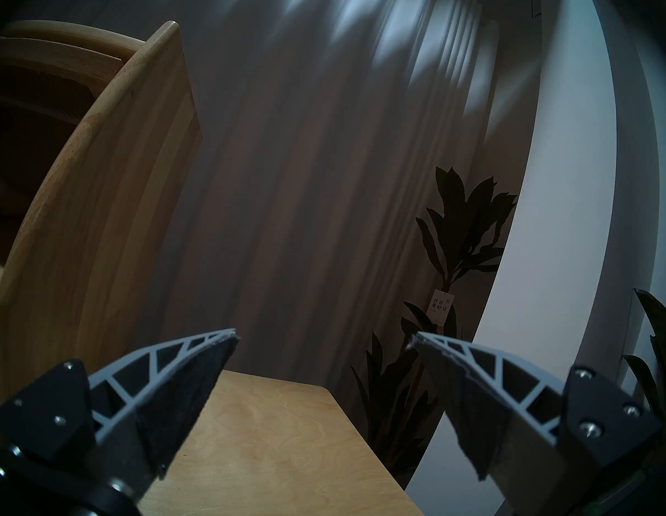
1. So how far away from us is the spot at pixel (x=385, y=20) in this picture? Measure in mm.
1202
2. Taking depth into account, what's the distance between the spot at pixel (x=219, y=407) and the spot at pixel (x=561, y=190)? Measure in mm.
759
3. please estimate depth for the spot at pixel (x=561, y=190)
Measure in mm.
505
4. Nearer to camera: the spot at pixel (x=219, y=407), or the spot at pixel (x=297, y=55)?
spot at pixel (x=219, y=407)
